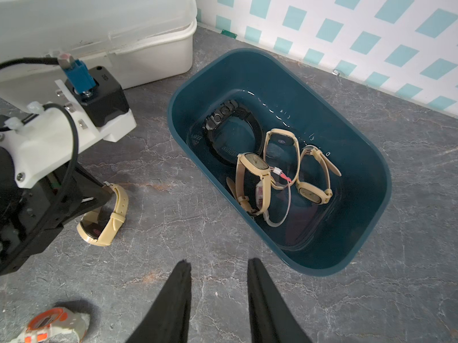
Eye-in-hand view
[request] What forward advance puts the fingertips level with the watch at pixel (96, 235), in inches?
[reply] 3.8 inches
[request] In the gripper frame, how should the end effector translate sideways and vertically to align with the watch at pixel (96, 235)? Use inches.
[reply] left 5.4 inches, down 2.9 inches
